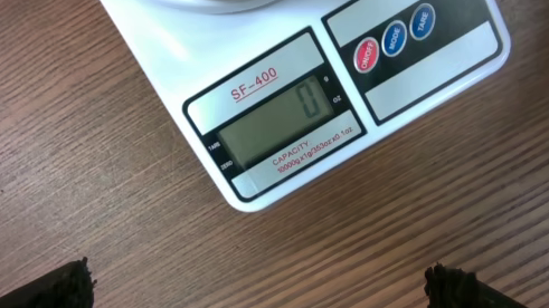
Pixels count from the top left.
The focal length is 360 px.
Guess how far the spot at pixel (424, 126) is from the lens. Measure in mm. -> Its depth is about 185 mm.
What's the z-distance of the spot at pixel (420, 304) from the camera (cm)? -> The camera is 19.4 cm from the spot at pixel (420, 304).
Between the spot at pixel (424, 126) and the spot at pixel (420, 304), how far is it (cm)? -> About 9.5 cm.
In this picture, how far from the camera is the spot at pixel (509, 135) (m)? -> 0.185 m, roughly.
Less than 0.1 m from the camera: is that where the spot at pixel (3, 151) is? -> No
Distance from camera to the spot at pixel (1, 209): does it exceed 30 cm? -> No
